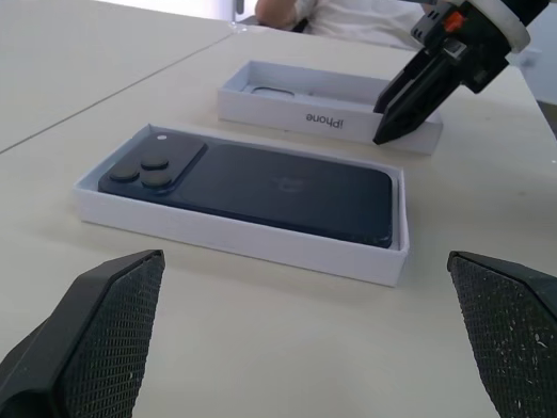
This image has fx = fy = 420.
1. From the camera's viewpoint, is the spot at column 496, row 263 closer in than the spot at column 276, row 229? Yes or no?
yes
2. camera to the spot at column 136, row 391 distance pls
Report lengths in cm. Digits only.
8.0
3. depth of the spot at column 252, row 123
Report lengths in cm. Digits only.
36.8
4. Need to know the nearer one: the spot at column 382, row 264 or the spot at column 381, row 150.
spot at column 382, row 264
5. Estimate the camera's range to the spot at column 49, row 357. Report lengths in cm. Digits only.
5.7
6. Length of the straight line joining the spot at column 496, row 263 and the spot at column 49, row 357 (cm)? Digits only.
8.4
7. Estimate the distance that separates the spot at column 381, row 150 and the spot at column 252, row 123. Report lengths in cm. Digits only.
11.2
